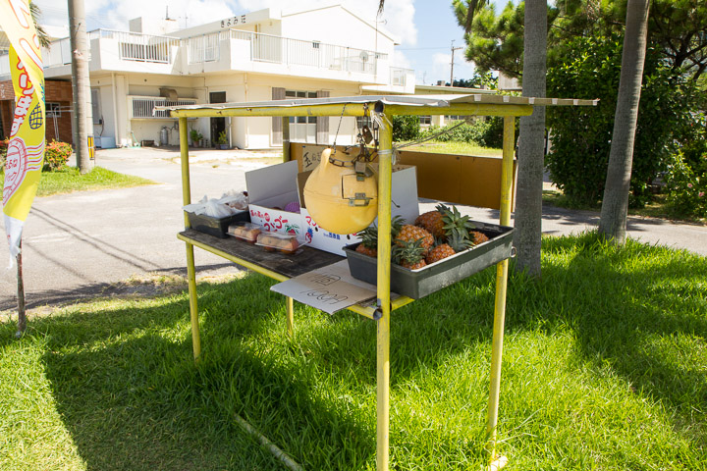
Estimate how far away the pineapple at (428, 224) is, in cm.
220.1
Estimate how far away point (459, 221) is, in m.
2.125
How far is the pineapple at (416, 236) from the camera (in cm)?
194.9
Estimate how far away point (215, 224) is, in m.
2.922
